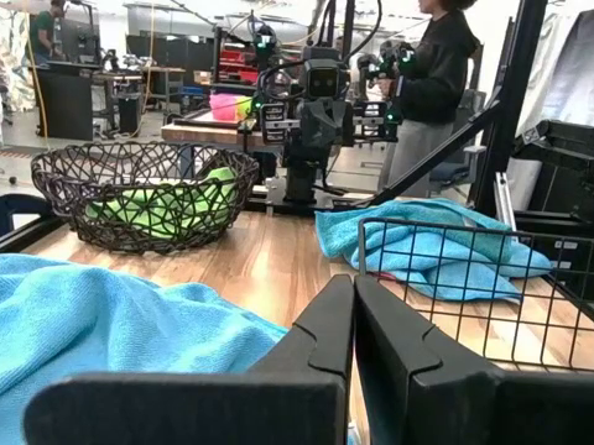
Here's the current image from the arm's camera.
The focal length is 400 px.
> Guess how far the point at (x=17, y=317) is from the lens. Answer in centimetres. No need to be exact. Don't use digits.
Thirty centimetres.
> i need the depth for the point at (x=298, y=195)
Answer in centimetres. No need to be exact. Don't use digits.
Seventy-seven centimetres.
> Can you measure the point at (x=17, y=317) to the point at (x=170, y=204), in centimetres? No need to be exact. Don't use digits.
Twenty-six centimetres.
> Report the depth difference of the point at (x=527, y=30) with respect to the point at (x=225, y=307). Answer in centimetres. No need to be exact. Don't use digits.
Twenty-eight centimetres.
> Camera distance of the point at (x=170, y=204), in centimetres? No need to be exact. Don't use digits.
Fifty-four centimetres.
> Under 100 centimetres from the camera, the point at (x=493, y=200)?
Yes.
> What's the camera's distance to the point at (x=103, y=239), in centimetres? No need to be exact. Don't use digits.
Fifty-six centimetres.
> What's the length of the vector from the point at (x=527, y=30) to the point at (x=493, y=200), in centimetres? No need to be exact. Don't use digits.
Thirty centimetres.
